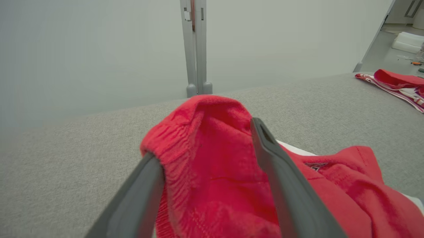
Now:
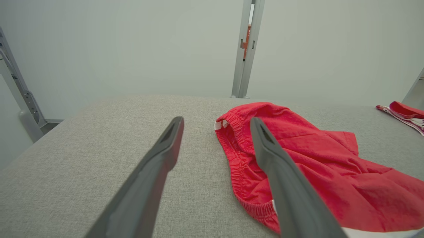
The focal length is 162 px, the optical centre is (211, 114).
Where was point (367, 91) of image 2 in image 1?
[332, 52]
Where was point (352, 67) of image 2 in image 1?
[318, 27]
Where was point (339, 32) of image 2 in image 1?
out of view
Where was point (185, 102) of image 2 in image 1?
[109, 131]
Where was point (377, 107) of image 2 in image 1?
[356, 76]
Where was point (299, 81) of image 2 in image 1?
[264, 52]
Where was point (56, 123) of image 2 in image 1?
out of view
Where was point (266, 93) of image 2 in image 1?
[229, 73]
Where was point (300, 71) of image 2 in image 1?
[264, 40]
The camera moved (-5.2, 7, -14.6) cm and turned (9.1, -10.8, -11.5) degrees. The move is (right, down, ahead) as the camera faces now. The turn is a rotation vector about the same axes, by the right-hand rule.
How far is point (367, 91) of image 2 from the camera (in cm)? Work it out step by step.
Match in image 1: (332, 52)
Lens distortion: too large to triangulate
Depth ≈ 81.8 cm
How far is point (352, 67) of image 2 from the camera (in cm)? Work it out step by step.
Match in image 1: (318, 27)
Lens distortion: too large to triangulate
Depth ≈ 75.0 cm
